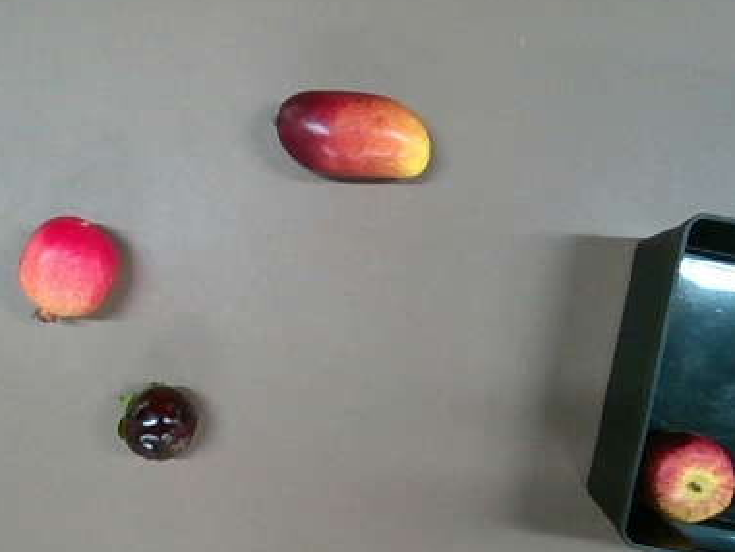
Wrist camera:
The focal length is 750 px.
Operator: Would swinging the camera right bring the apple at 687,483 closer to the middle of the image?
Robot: yes
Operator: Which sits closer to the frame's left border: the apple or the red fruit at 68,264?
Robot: the red fruit
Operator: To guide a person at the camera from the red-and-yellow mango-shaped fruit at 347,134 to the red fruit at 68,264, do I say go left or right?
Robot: left
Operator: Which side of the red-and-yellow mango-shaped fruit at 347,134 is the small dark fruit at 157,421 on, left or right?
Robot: left
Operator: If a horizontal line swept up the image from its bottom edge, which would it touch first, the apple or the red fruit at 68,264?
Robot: the apple
